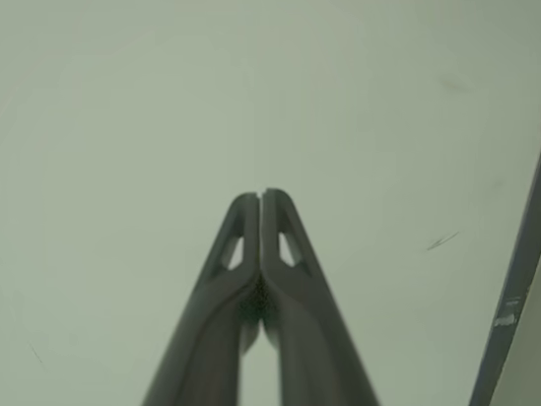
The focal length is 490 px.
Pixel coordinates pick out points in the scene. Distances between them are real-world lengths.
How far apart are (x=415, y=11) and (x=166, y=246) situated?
413mm

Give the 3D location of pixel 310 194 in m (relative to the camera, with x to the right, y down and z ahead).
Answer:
(0.052, -0.011, 0.644)

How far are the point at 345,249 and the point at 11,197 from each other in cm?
44.7

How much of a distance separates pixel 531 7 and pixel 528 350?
0.564 m

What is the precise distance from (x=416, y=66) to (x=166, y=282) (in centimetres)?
42.7

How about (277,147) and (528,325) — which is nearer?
(277,147)

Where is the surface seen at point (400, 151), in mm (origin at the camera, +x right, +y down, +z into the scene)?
(164, -66, 628)

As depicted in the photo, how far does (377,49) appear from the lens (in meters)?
0.542

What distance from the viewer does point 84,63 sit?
488 mm

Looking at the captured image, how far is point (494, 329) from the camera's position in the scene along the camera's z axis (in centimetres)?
87.5

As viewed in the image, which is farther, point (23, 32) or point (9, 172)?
point (9, 172)

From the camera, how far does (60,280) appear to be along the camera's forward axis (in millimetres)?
633

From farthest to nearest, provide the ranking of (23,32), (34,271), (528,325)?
(528,325) > (34,271) > (23,32)

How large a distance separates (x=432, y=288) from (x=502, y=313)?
15.8 cm

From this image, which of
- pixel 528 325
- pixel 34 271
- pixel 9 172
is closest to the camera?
pixel 9 172

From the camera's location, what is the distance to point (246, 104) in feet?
1.813

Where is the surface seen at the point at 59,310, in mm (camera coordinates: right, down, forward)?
(-293, 151, 663)

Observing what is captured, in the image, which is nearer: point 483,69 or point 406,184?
point 483,69

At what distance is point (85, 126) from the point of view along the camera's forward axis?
526 mm

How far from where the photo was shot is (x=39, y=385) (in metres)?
0.745

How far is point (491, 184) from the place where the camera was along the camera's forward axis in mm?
684

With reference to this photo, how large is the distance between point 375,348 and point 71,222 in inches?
21.74

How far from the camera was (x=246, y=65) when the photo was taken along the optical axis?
525 millimetres
